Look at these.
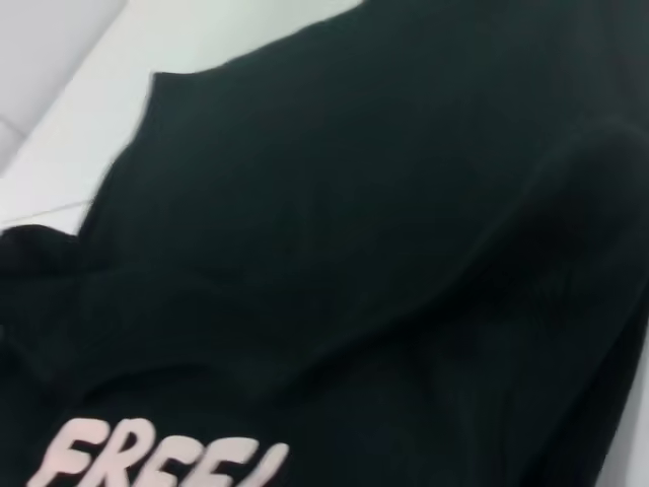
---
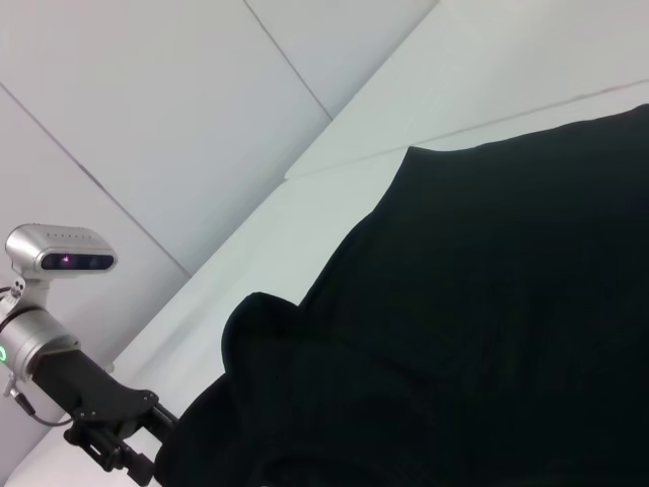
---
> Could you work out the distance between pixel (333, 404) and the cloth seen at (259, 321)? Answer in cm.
13.3 cm.
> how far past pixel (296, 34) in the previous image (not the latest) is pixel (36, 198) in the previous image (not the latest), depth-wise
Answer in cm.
11.9 cm.
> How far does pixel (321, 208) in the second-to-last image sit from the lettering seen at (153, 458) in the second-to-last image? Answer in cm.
17.8 cm.
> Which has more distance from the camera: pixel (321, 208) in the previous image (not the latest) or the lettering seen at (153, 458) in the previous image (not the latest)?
Pixel (321, 208) in the previous image (not the latest).
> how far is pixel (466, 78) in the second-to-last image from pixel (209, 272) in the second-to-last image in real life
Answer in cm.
21.4 cm.
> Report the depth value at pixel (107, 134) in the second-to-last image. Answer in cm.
70.3 cm.
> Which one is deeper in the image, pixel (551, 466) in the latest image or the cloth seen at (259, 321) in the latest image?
The cloth seen at (259, 321) in the latest image.
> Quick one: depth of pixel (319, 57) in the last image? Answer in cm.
112.5 cm.
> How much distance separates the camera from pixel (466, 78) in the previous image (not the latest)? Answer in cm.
40.1 cm.
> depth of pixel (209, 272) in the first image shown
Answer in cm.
42.1 cm.
